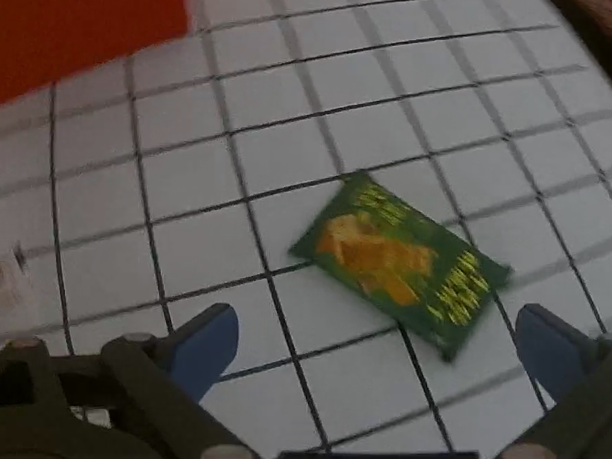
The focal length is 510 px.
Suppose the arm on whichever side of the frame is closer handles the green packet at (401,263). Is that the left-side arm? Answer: no
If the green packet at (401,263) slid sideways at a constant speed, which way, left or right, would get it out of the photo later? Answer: left
